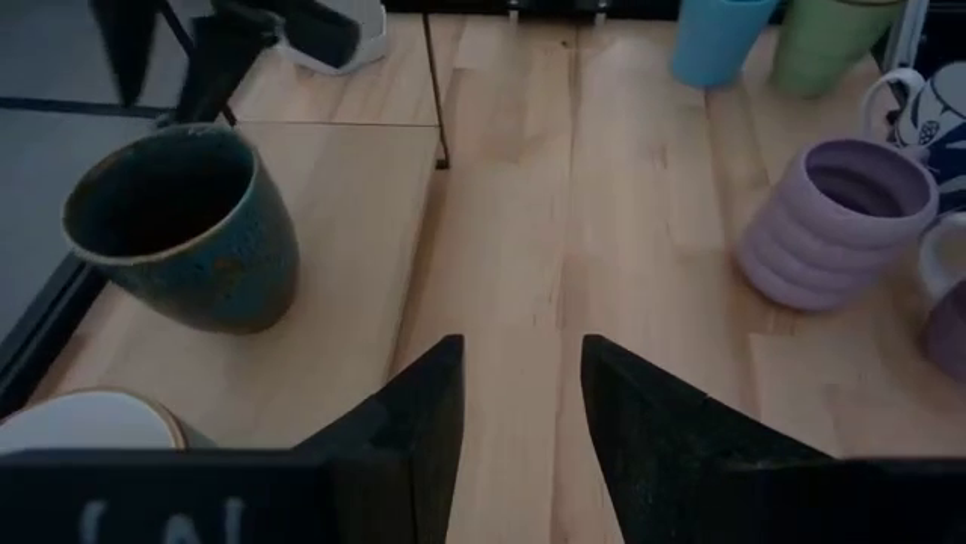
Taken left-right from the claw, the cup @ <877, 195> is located twenty-six centimetres to the right.
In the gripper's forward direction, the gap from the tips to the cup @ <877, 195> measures twenty-four centimetres.
